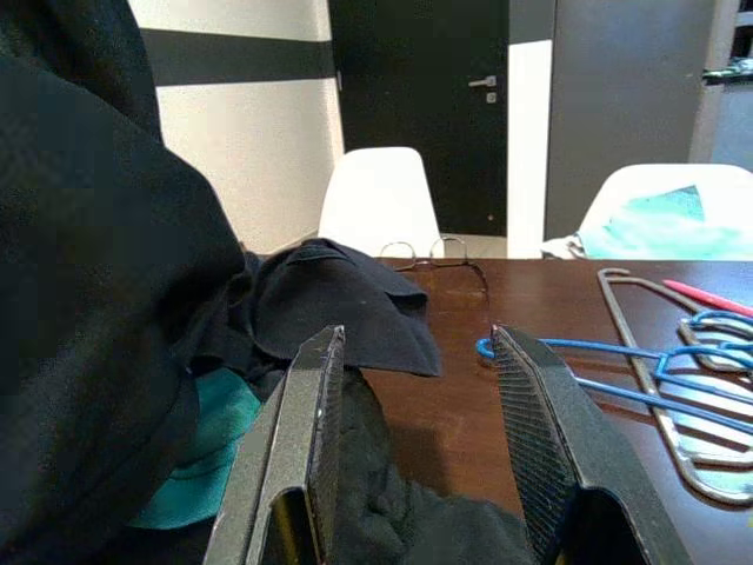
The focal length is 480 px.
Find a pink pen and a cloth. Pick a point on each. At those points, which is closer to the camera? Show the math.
Pink pen: pixel (720, 303), depth: about 50.5 cm
Cloth: pixel (190, 497), depth: about 16.8 cm
Depths: 16.8 < 50.5
Answer: cloth
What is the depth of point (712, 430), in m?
0.334
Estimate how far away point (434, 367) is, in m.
0.274
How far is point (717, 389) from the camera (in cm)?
37.1
